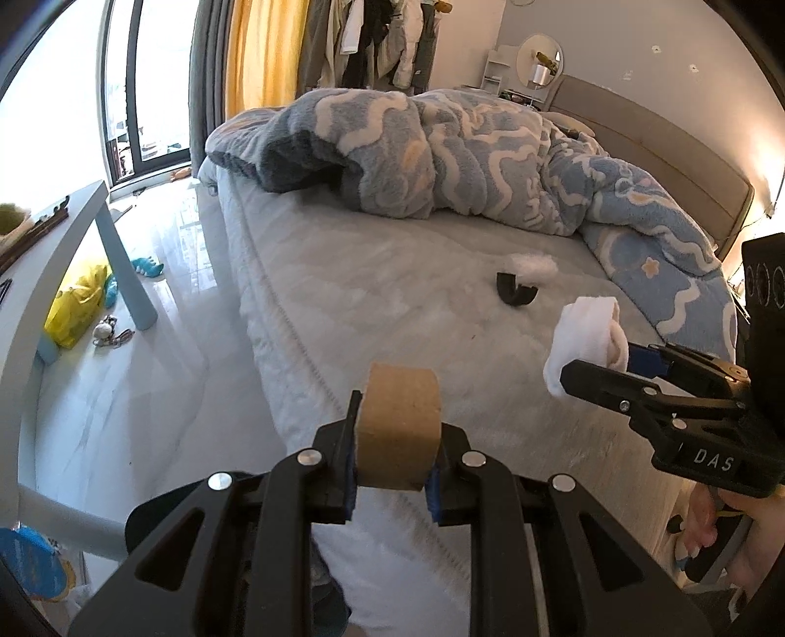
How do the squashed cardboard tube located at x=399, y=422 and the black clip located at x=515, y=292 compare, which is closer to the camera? squashed cardboard tube
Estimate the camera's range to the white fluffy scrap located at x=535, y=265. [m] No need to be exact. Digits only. 0.29
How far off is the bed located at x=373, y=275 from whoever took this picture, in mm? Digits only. 257
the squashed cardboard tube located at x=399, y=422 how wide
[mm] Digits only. 23
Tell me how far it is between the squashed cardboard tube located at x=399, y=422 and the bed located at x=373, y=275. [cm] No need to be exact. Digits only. 19
